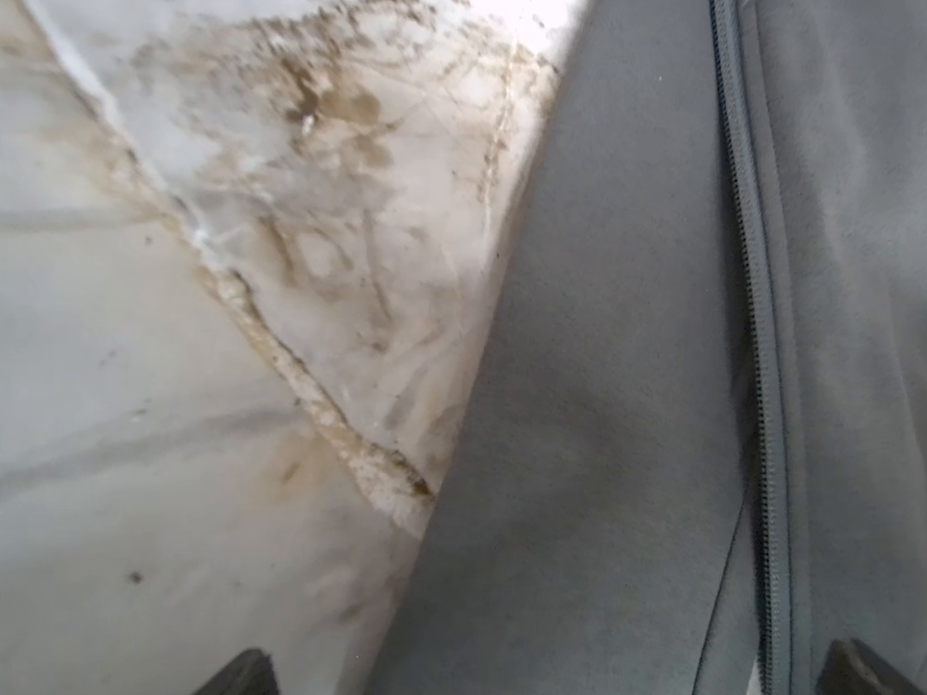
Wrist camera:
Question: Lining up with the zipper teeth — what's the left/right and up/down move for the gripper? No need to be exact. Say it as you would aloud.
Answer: Right: six centimetres / up: five centimetres.

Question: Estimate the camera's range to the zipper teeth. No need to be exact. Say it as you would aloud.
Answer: Seventeen centimetres.

